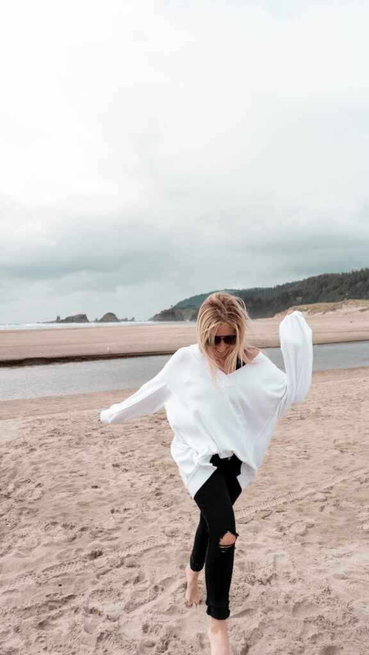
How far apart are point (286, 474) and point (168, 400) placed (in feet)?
12.0

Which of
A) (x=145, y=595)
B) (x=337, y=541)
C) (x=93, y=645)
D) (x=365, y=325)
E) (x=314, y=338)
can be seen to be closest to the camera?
(x=93, y=645)

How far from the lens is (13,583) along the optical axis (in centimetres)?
331

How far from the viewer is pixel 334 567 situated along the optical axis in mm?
3516

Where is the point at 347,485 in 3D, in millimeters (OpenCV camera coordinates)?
(2079, 2013, 5242)

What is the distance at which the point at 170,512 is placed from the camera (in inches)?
180

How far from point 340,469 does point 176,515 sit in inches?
103

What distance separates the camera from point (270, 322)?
2393 inches

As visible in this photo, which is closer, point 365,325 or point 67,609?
point 67,609

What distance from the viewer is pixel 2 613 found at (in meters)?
2.98

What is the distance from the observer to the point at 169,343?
92.3ft

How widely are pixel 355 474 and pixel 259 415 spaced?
3820 mm

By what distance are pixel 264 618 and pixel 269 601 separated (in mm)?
196

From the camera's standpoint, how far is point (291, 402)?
2.56m

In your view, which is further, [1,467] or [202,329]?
[1,467]

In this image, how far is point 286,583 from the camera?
3.30 meters

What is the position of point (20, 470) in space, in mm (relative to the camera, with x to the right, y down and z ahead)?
(-2331, 2031, 5832)

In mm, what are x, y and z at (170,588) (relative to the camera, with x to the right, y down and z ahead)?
(-114, 2071, 3254)

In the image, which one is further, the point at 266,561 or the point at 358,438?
the point at 358,438

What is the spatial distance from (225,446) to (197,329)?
0.73 metres

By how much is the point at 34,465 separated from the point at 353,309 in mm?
61700

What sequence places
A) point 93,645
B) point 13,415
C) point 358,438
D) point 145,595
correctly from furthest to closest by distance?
point 13,415
point 358,438
point 145,595
point 93,645

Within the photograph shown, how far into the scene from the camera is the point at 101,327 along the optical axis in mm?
50344
